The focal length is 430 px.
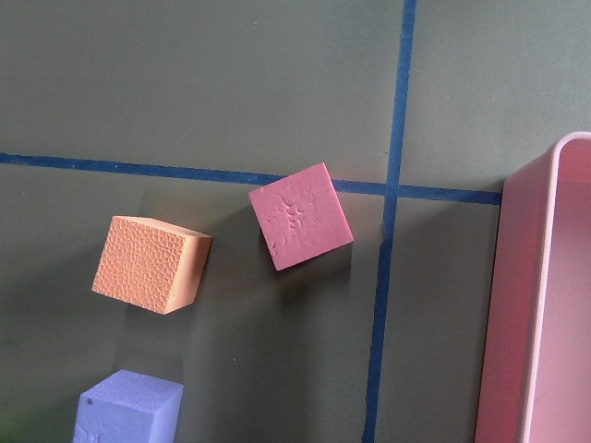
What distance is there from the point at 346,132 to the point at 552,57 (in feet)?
0.57

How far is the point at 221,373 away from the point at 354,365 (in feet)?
0.38

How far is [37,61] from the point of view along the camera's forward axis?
39.7cm

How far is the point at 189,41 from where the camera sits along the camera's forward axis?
1.248 feet

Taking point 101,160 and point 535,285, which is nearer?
point 535,285

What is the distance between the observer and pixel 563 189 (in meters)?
0.34

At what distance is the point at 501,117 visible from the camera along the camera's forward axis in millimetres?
348

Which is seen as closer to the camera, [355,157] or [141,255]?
[141,255]

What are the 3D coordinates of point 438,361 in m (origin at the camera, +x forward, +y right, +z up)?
(0.348, 0.115, -0.115)

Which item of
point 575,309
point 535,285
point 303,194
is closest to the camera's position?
point 535,285

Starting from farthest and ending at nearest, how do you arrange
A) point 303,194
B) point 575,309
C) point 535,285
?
1. point 575,309
2. point 303,194
3. point 535,285

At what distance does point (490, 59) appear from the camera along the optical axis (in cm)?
35.0

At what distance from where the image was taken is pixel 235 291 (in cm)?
36.9

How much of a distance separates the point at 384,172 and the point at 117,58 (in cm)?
26.1

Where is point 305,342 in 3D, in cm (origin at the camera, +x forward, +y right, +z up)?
(36.1, 0.7, -10.4)

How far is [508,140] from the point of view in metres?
0.35

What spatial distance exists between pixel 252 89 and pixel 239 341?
0.22 m

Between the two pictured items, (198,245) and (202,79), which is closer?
(198,245)

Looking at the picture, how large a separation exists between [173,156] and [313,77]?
141 millimetres

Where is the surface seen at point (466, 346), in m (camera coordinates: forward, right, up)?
(0.346, 0.138, -0.103)

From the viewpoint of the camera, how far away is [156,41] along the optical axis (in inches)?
15.12

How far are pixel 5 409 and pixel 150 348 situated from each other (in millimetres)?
153

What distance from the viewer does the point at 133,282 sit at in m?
0.32
